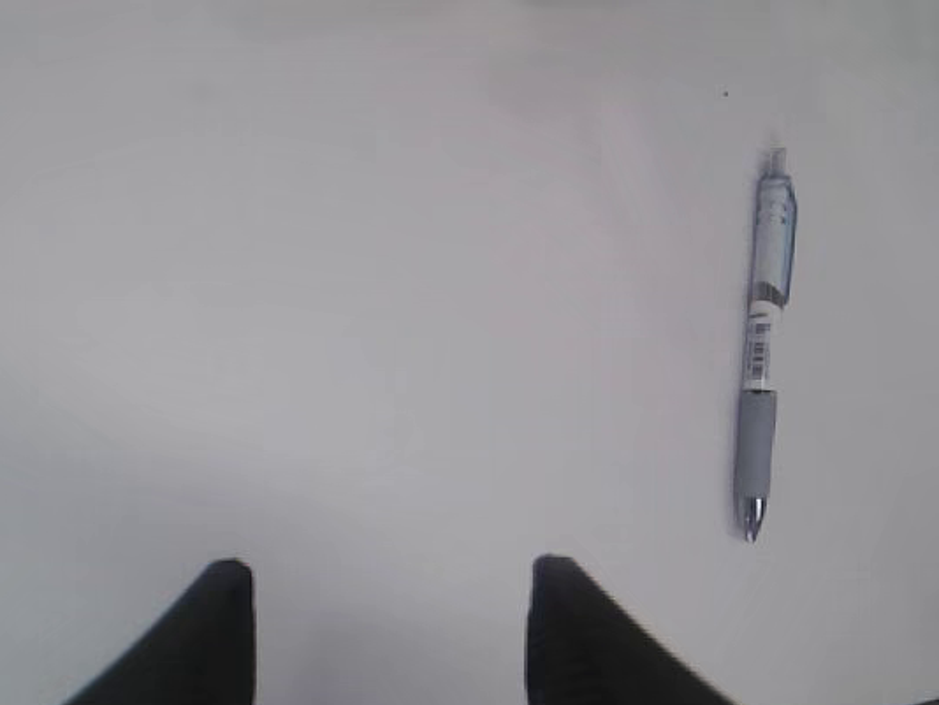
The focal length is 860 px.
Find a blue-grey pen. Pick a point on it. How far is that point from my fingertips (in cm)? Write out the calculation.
Where the fingertips would meet: pixel (392, 621), depth ≈ 12.0 cm
Blue-grey pen: pixel (764, 352), depth ≈ 31.9 cm
Ahead = object depth − fingertip depth = 31.9 − 12.0 = 19.9 cm
Right of the fingertips ≈ 14.0 cm
Down from the fingertips ≈ -4.7 cm
Straight-line distance = √(ahead² + right² + down²) = √(19.9² + 14.0² + (-4.7)²) = 24.8 cm
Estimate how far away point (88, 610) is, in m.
0.282
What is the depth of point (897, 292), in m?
0.338
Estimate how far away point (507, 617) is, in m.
0.303
